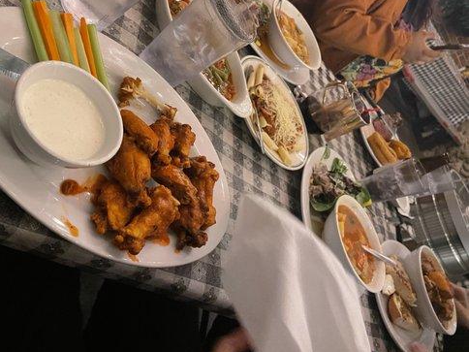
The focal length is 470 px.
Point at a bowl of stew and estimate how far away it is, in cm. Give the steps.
Location: (352, 240)
Endpoints: (337, 200), (376, 292)
Apparent size = √((376 - 337)² + (292 - 200)²) = 100 px
True size ≈ 16.1 cm
Distance from the camera = focal length × true size / apparent size = 470 × 16.1 / 100 = 75.7 cm
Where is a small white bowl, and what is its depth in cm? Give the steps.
Location: (91, 93)
Endpoints: (15, 93), (121, 140)
Apparent size = √((121 - 15)² + (140 - 93)²) = 116 px
True size ≈ 10.7 cm
Distance from the camera = focal length × true size / apparent size = 470 × 10.7 / 116 = 43.4 cm
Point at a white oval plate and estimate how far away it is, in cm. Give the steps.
Location: (253, 125)
Endpoints: (256, 56), (296, 170)
Apparent size = √((296 - 256)² + (170 - 56)²) = 121 px
True size ≈ 20.3 cm
Distance from the camera = focal length × true size / apparent size = 470 × 20.3 / 121 = 78.9 cm
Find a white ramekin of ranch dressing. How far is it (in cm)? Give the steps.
Location: (64, 116)
Endpoints: (17, 82), (114, 153)
Apparent size = √((114 - 17)² + (153 - 82)²) = 120 px
True size ≈ 11.0 cm
Distance from the camera = focal length × true size / apparent size = 470 × 11.0 / 120 = 43.1 cm
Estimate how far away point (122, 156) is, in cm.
47.2
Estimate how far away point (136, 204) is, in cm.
46.5
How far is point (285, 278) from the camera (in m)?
0.42
